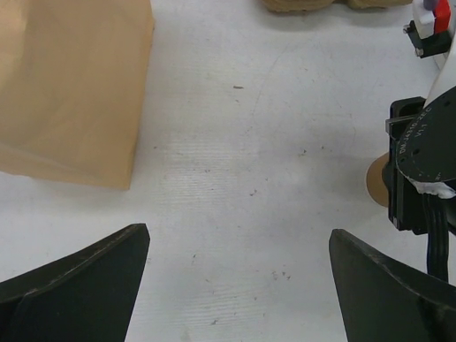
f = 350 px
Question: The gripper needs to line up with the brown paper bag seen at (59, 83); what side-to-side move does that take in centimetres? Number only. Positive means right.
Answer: -10.1

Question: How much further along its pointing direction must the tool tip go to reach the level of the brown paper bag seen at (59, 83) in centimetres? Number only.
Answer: 8.4

